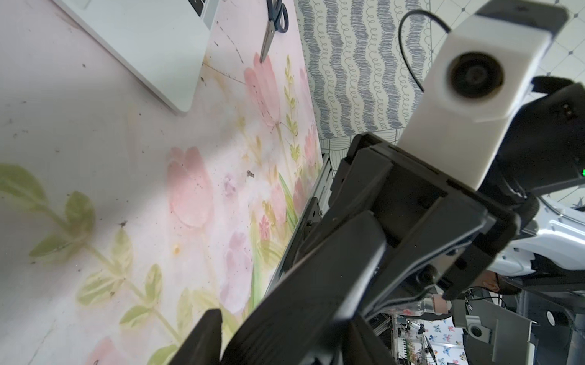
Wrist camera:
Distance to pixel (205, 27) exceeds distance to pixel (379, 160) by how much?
The gap is 8.3 cm.

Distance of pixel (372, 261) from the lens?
Close to 10.0 cm.

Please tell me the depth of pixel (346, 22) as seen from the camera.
58.4 cm from the camera.

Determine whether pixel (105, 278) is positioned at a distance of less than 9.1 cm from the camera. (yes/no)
no

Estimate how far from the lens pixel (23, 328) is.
11.1 cm, roughly.

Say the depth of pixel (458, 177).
I'd say 15.8 cm.

